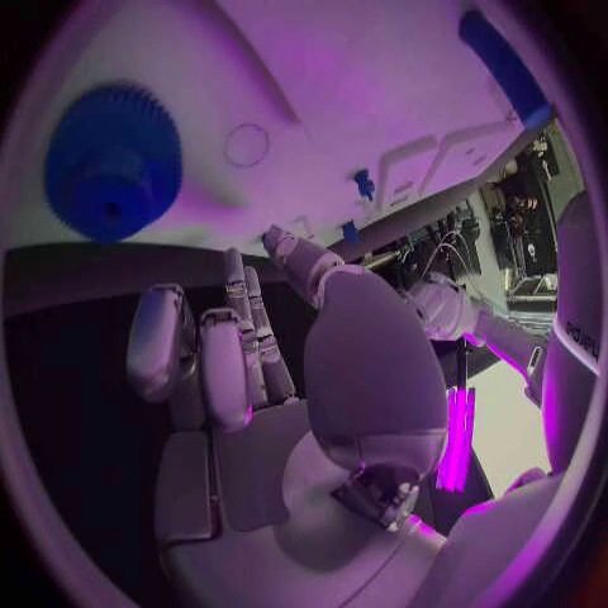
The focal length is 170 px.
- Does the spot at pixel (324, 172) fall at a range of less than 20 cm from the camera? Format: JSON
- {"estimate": true}
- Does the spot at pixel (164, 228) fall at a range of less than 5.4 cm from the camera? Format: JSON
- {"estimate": false}
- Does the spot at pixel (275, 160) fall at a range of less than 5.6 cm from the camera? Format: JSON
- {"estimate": false}
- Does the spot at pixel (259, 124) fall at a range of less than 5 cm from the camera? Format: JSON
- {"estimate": false}
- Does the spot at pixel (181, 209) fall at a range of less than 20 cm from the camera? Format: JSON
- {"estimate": true}
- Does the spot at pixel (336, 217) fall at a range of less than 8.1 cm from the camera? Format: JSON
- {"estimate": false}
